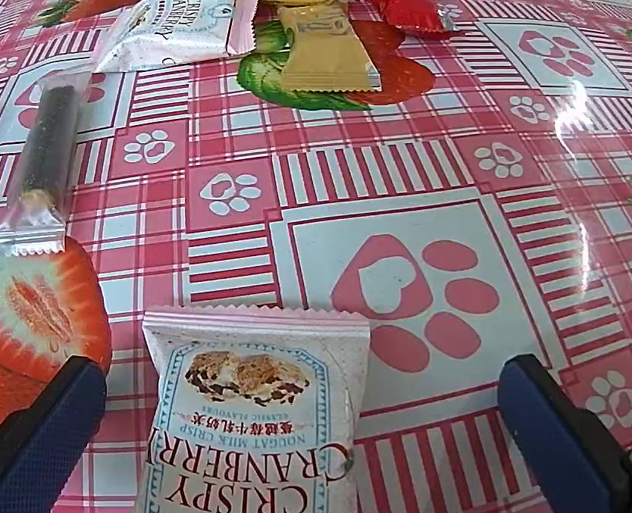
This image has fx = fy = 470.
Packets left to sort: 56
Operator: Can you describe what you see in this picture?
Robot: Several wrapped snacks are scattered over a shiny pink and white tablecloth printed with paw prints and strawberries, with two dark gripper fingers at the lower edges.
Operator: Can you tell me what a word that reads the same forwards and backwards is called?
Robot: A palindrome
Operator: If you stretched a string from the cranberry crisp packet at [248, 470] straight to the dark stick snack at [47, 160], how long would it be? I need it in cm. Roughly is fine.
Robot: 12 cm.
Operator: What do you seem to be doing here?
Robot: I seem to be reaching to pick up a wrapped snack from the table.
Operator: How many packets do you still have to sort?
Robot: I still have 56 packets to sort.
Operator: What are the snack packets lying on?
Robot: A pink and white patterned tablecloth
